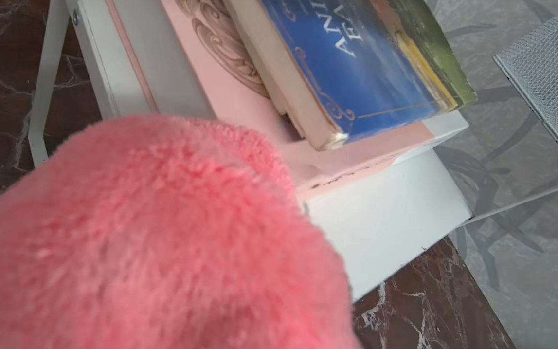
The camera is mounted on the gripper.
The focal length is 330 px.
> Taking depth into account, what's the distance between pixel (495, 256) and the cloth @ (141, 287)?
around 0.842 meters
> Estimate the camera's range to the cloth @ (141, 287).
around 0.050 meters
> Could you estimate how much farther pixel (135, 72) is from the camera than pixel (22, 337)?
around 0.096 meters
